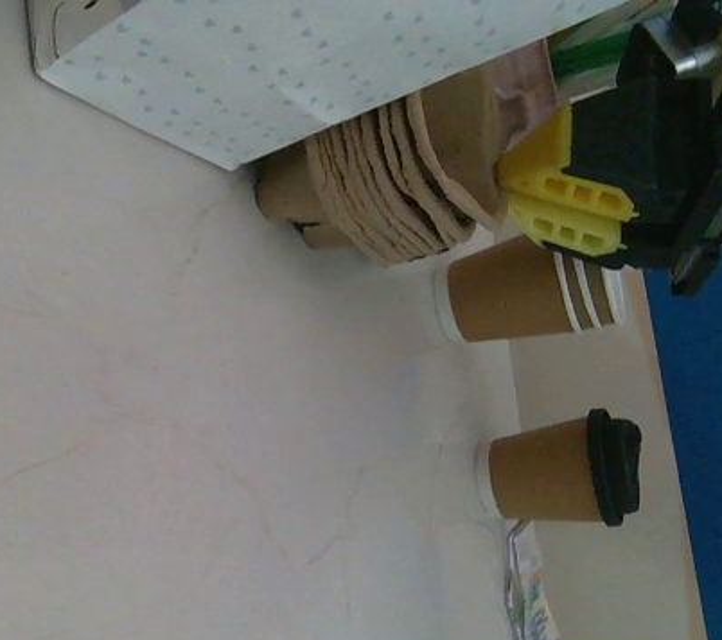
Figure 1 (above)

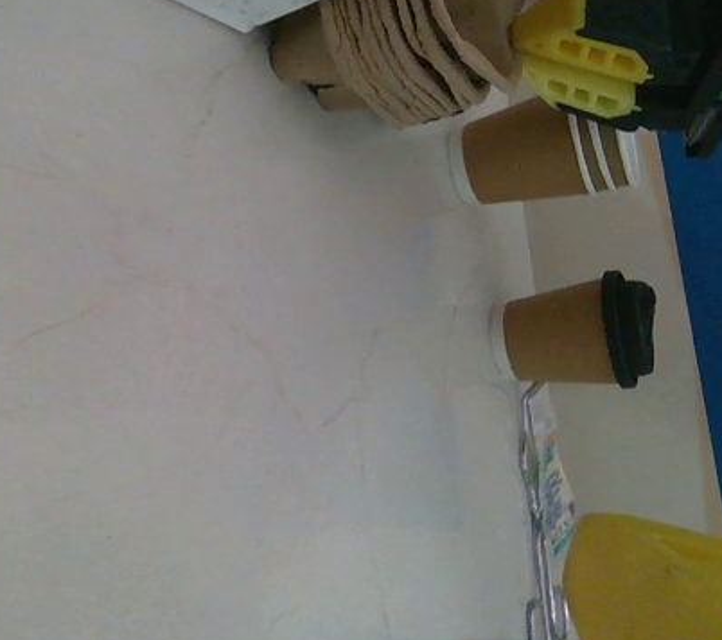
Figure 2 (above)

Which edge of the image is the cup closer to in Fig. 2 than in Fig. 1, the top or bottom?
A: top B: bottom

A

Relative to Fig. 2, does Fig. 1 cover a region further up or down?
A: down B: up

B

